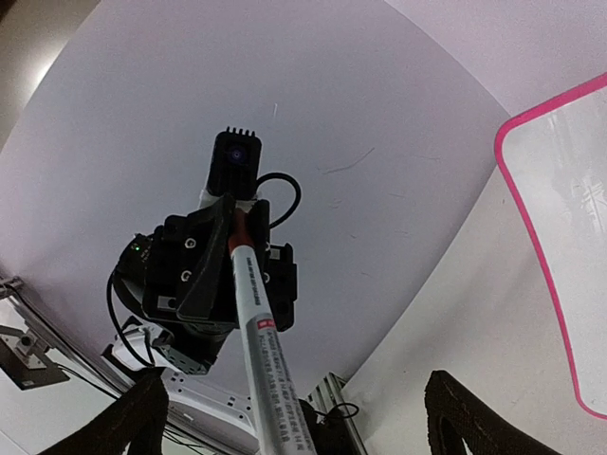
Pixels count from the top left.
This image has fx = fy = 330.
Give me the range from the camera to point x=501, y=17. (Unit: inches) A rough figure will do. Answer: 17
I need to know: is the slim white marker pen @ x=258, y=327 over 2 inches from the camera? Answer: Yep
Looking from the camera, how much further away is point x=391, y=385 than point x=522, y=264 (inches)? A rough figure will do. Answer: 4
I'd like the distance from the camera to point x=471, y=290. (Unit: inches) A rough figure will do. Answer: 19
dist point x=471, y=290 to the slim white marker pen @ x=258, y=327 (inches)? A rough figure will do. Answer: 20
